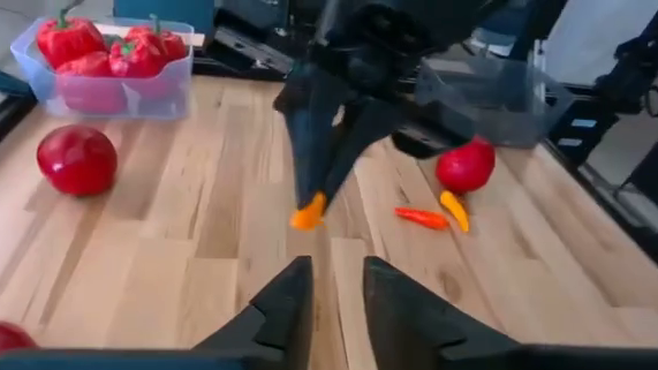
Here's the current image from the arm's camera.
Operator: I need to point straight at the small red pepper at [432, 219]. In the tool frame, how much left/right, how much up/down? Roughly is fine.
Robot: Shift 0.12 m to the right and 0.09 m down.
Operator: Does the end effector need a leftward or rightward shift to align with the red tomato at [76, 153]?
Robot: Left, that's it.
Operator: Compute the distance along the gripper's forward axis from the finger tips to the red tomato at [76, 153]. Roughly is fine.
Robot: 0.24 m forward.
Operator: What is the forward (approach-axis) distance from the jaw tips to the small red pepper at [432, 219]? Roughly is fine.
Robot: 0.28 m.
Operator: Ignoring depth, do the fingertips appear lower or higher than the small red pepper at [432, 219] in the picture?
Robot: The fingertips are lower in the picture.
